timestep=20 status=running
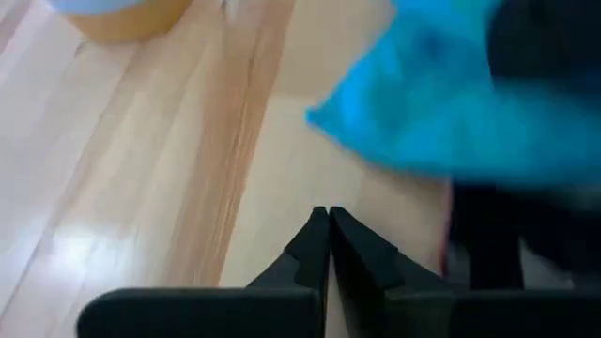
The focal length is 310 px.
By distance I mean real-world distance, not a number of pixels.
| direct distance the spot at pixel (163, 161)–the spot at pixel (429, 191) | 0.103 metres. |
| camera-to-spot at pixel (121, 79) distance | 0.153 metres. |
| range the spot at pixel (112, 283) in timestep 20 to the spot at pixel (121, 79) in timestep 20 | 0.100 metres. |
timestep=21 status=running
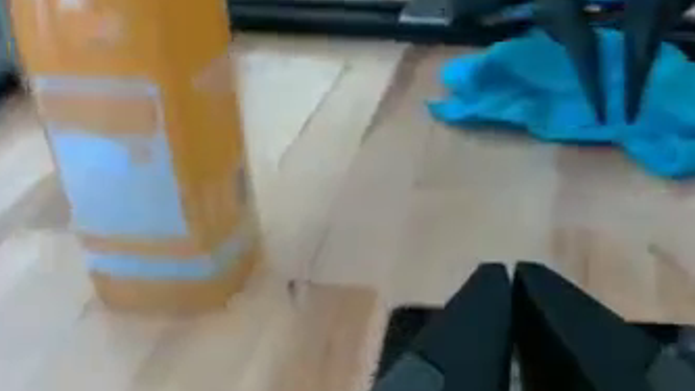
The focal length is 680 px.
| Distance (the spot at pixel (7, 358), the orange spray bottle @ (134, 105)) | 0.140 metres. |
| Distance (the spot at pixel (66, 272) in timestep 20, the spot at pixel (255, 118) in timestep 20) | 0.094 metres. |
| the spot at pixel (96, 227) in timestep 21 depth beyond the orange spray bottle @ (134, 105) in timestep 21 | 0.048 metres. |
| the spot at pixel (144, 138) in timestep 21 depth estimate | 0.285 metres. |
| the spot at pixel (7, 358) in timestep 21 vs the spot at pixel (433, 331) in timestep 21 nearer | The spot at pixel (433, 331) in timestep 21. |
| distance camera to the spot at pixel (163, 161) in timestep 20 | 0.124 metres. |
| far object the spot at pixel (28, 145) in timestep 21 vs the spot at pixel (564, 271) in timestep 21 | The spot at pixel (28, 145) in timestep 21. |
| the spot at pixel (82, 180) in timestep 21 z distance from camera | 0.308 metres. |
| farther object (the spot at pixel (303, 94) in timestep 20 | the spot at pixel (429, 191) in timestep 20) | The spot at pixel (303, 94) in timestep 20. |
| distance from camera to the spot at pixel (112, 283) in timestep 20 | 0.109 metres. |
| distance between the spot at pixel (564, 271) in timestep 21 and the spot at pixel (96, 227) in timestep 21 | 0.233 metres. |
